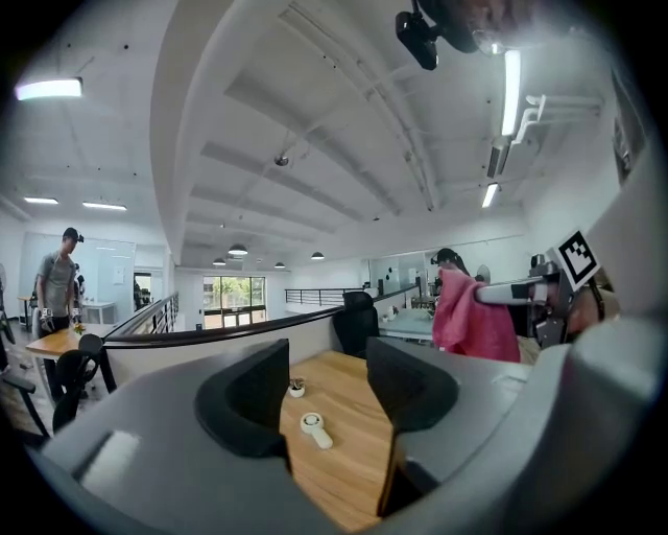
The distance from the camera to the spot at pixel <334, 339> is 1.2 metres.
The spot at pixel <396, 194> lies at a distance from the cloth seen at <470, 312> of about 4.9 metres.
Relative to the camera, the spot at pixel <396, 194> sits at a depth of 4.2 metres.
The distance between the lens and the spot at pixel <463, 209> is 4.1 metres.
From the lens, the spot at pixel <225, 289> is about 6.2 metres away.
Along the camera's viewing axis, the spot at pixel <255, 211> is 4.3 metres out.
